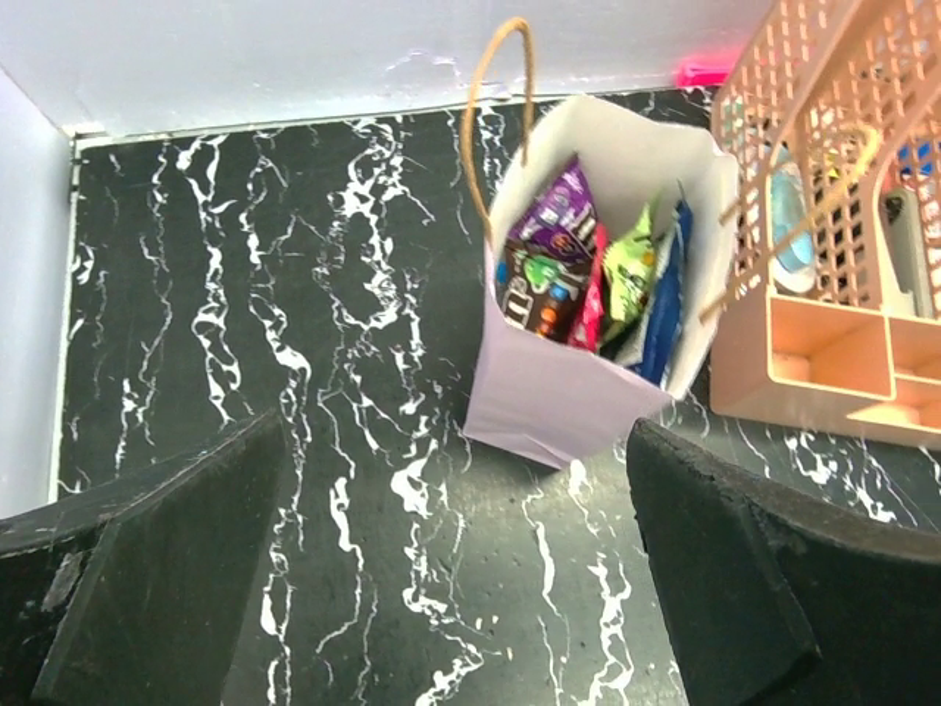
What's the straight-line gap from fingertip to the paper bag at pixel <550, 403>?
172 millimeters
Say the depth of the pink-red packet at pixel <585, 331>.
301 millimeters
Left or right of the claw is the purple packet at pixel <560, 221>?
Right
